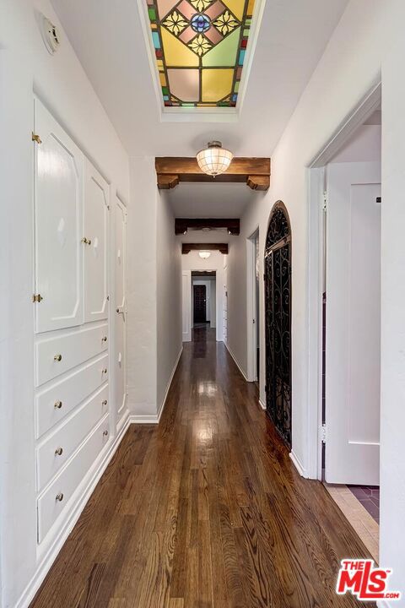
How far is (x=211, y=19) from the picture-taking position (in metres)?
1.59

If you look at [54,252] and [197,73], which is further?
[197,73]

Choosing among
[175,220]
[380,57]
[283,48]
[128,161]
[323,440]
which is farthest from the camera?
[175,220]

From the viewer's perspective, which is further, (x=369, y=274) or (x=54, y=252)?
(x=369, y=274)

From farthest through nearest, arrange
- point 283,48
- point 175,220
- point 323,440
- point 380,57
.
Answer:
point 175,220, point 323,440, point 283,48, point 380,57

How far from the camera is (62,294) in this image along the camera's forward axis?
1468 millimetres

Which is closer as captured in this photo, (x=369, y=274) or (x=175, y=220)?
(x=369, y=274)

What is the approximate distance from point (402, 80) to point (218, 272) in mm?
7281

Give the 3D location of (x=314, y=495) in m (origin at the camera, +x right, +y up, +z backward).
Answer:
(0.70, -1.19, -1.76)

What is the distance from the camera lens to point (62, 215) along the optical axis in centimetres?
147

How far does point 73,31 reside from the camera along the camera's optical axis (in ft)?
4.87

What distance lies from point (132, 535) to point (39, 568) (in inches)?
16.7

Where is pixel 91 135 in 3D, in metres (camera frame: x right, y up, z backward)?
(-0.72, 1.10, -1.84)

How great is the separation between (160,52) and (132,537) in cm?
280

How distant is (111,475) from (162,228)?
2.51 metres

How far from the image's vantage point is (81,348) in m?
1.71

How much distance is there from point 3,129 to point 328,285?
72.1 inches

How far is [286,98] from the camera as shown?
6.47ft

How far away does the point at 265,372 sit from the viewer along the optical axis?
10.4 feet

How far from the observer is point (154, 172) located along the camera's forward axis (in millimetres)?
2816

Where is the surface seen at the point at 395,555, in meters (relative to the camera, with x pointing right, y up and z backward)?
(0.71, -0.92, -1.03)

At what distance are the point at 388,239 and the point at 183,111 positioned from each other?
1892 millimetres

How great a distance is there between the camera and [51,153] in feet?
4.45
